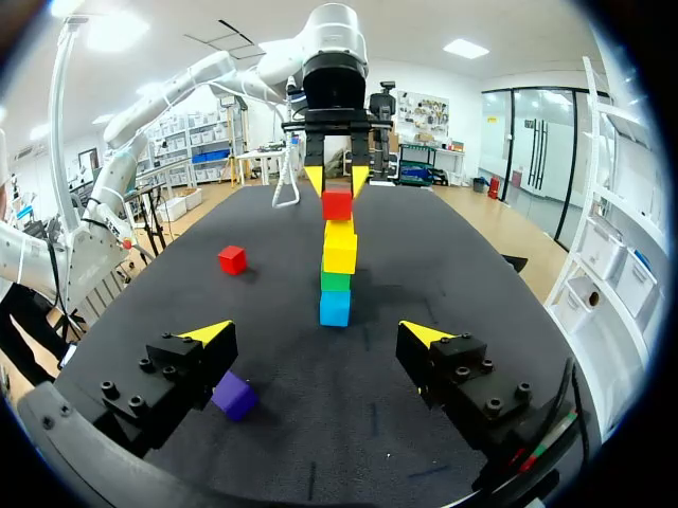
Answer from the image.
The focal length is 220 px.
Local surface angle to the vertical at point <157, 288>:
90°
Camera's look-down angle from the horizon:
32°
